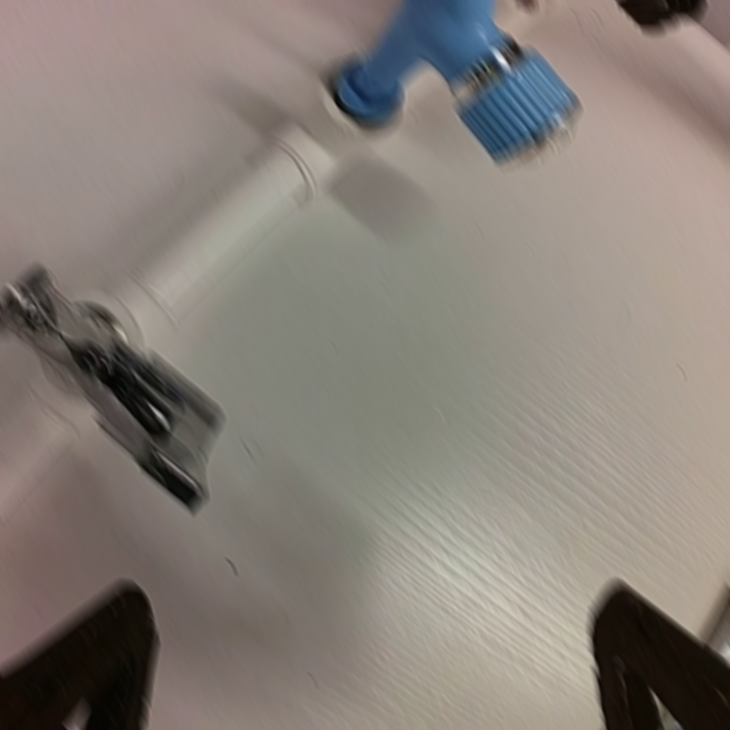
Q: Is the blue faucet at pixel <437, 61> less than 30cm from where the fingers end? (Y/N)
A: Y
